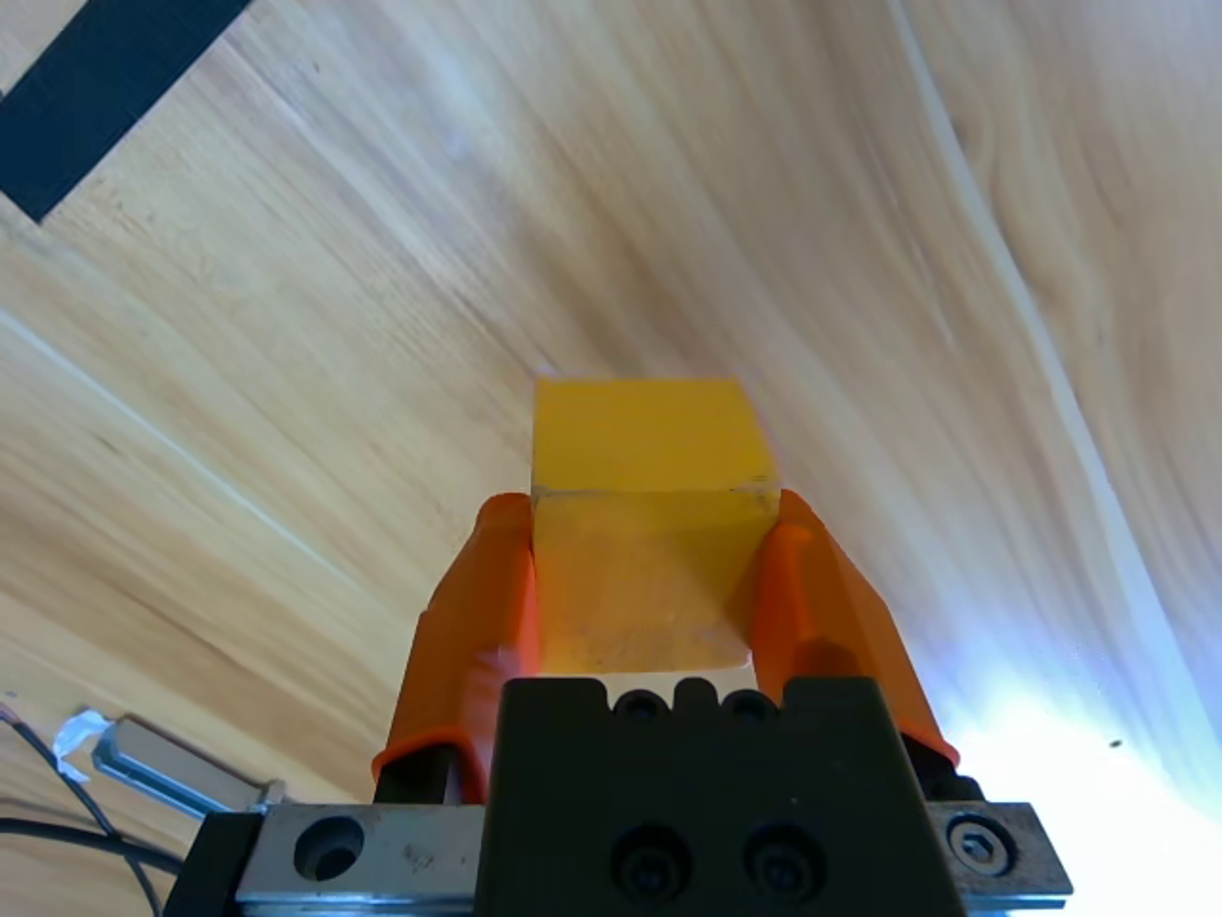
The plain yellow cube at (x=650, y=488) — depth? No need to be exact.
5 in
longest dimension the plain yellow cube at (x=650, y=488)
No need to be exact.
2 in
Quick one: is the plain yellow cube at (x=650, y=488) under 0.7 in wide?
No
